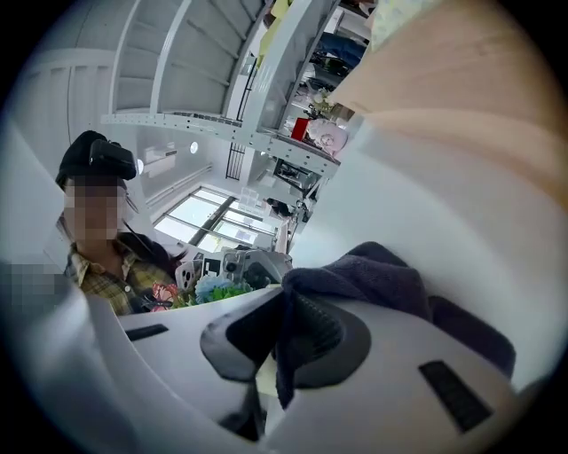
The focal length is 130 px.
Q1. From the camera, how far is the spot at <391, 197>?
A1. The photo places the spot at <391, 197> at a depth of 4.1 inches.

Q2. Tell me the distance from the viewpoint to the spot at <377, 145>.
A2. Seen from the camera, the spot at <377, 145> lies at a depth of 5.6 inches.

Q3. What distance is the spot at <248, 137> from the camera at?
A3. The estimated depth of the spot at <248, 137> from the camera is 14.1 inches.

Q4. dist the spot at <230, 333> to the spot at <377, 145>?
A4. Taking depth into account, the spot at <230, 333> and the spot at <377, 145> are 9.2 inches apart.

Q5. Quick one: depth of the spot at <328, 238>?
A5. The spot at <328, 238> lies at roughly 8.3 inches from the camera.

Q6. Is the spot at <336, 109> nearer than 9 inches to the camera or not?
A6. nope

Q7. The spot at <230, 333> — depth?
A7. Relative to the camera, the spot at <230, 333> sits at a depth of 2.1 inches.

